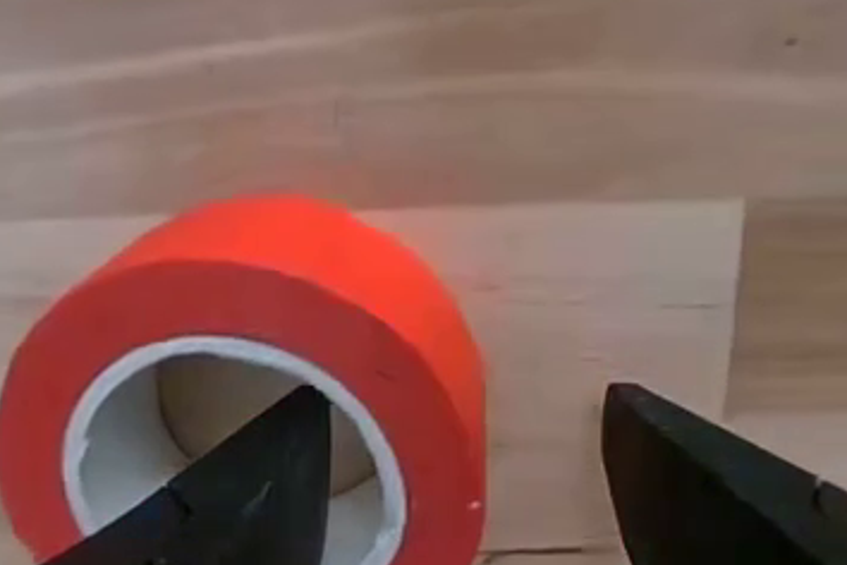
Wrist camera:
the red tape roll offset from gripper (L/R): left 2.6 cm
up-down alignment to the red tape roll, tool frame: up 2.5 cm
